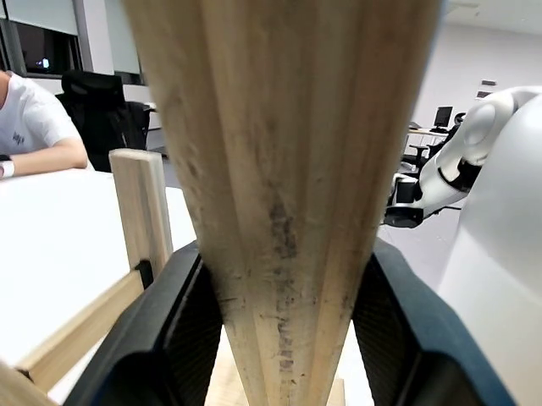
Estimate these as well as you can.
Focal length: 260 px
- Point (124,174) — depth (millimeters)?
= 211
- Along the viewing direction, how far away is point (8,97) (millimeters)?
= 836
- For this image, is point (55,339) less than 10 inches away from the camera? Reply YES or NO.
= YES.
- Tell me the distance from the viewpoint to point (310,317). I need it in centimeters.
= 7.3
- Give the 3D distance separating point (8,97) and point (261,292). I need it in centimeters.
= 125.8
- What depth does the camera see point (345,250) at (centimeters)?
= 6.0
